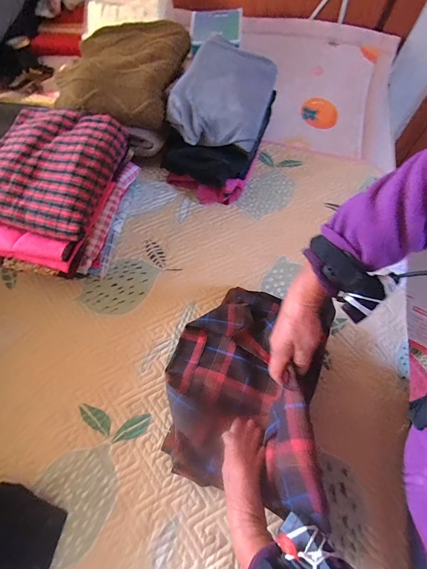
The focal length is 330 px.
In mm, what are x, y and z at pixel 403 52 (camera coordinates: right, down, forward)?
(540, -659, 933)

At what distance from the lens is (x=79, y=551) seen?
0.439 meters

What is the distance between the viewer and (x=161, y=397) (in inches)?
21.22

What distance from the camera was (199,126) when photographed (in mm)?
625

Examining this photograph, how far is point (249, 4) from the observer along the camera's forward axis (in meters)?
1.052

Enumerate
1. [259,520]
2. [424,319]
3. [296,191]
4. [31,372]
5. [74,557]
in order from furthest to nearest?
[424,319]
[296,191]
[31,372]
[74,557]
[259,520]

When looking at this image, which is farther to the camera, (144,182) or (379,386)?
(144,182)

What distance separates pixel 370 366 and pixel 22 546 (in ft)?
1.884

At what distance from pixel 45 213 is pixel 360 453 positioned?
61.9cm

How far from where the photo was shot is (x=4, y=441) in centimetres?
50.0

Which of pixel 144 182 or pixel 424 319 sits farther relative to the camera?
pixel 424 319

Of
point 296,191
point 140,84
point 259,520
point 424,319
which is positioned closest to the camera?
point 259,520

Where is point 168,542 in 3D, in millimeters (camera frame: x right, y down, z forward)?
(-62, 355, 451)

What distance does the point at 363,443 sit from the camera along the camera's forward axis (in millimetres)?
520

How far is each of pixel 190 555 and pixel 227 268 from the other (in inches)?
17.98

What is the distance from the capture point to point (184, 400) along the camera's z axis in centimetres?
49.9

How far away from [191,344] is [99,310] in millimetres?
184

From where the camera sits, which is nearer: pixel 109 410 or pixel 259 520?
pixel 259 520

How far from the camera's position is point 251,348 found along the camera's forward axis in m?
0.561

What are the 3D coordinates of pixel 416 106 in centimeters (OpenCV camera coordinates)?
(67.2, -58.6, 108.4)

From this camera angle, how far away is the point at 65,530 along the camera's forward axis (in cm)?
44.6

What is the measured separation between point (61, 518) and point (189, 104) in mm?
710

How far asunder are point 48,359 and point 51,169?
0.318m
